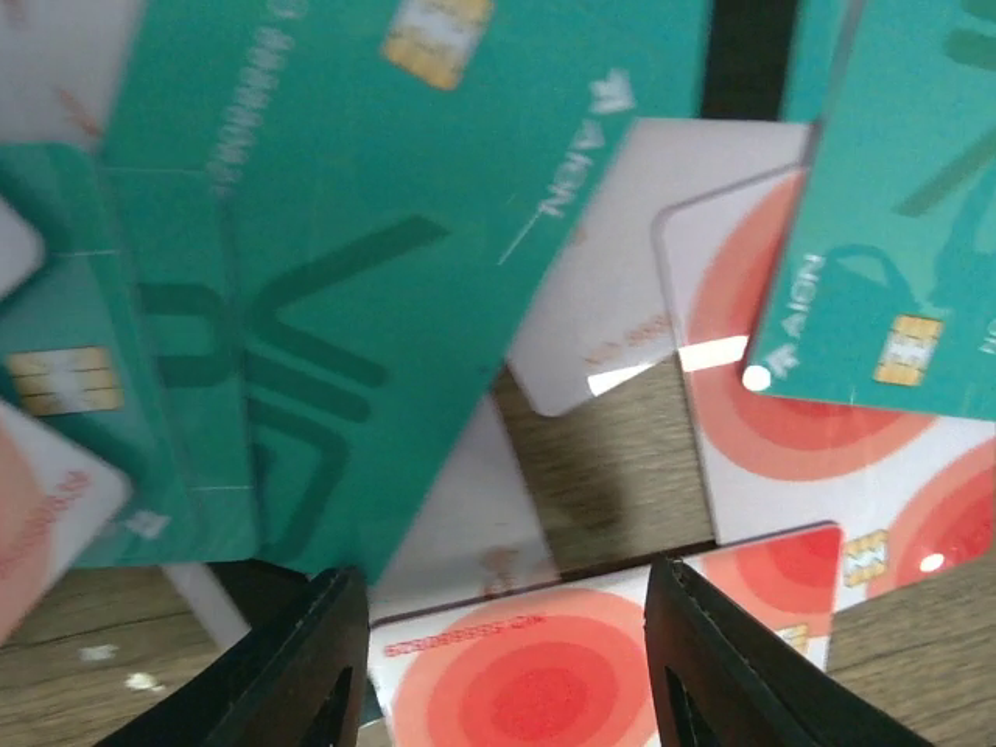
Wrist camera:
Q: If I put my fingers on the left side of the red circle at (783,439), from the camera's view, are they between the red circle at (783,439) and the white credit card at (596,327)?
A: Yes
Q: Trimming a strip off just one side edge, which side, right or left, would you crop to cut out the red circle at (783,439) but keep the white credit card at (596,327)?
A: Right
